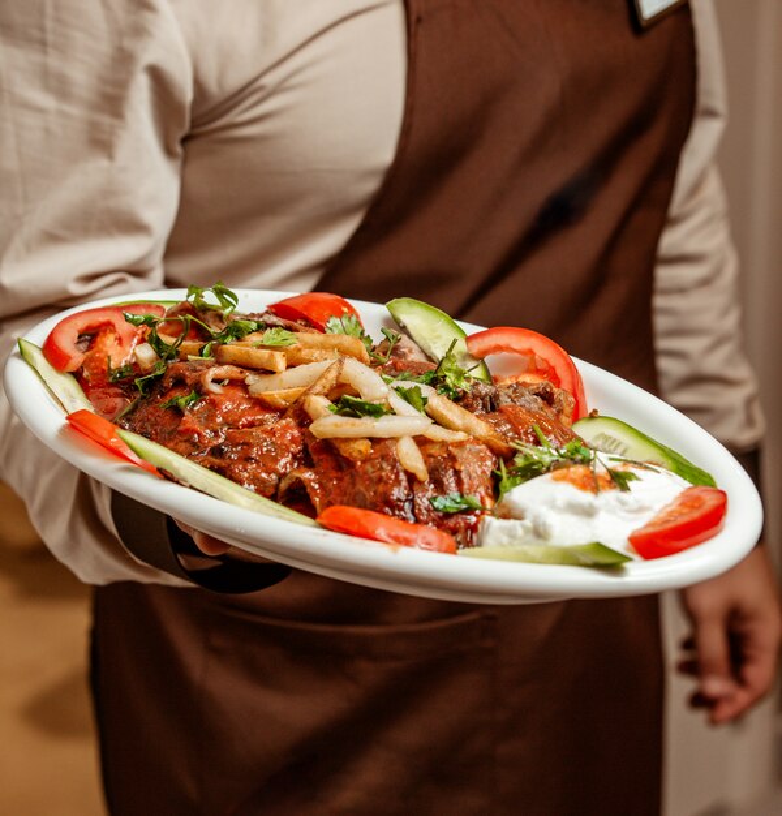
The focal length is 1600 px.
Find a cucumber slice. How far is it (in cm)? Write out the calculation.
Location: (209, 479)
Edge pixels: (117, 432), (318, 525)
Apparent size = sqrt((318 - 117)^2 + (525 - 432)^2) = 221 px
Physical size ≈ 9.5 cm
Depth = focal length * physical size / apparent size = 1600 * 9.5 / 221 = 68.8 cm
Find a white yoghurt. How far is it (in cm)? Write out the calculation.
Location: (579, 510)
Edge pixels: (482, 525), (688, 484)
Apparent size = sqrt((688 - 482)^2 + (525 - 484)^2) = 210 px
Physical size ≈ 8.9 cm
Depth = focal length * physical size / apparent size = 1600 * 8.9 / 210 = 67.8 cm
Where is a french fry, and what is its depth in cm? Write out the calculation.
Location: (368, 426)
Edge pixels: (310, 428), (430, 424)
Apparent size = sqrt((430 - 310)^2 + (428 - 424)^2) = 120 px
Physical size ≈ 5.3 cm
Depth = focal length * physical size / apparent size = 1600 * 5.3 / 120 = 70.7 cm
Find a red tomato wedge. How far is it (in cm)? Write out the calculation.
Location: (386, 528)
Edge pixels: (321, 514), (455, 545)
Apparent size = sqrt((455 - 321)^2 + (545 - 514)^2) = 138 px
Physical size ≈ 5.7 cm
Depth = focal length * physical size / apparent size = 1600 * 5.7 / 138 = 66.1 cm
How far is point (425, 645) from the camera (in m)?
0.977
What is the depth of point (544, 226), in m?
1.031
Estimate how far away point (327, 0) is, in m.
0.917
